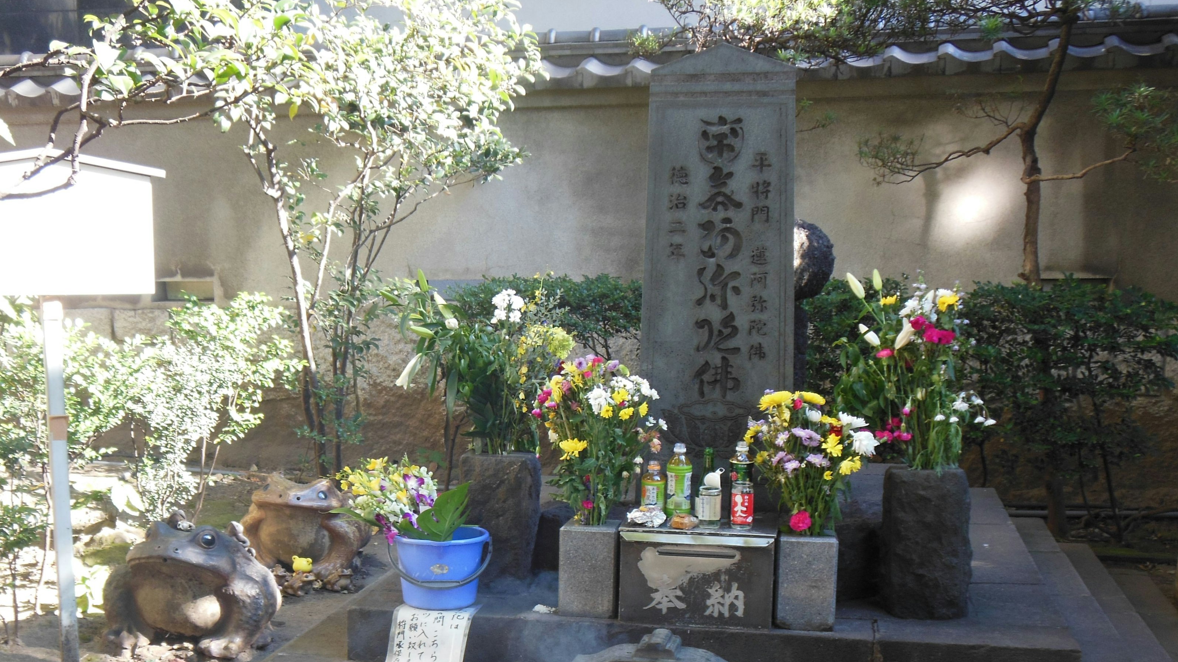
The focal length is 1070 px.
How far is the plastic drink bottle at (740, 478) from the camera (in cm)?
485.2
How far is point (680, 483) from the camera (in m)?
4.918
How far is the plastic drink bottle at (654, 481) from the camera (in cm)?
490.6
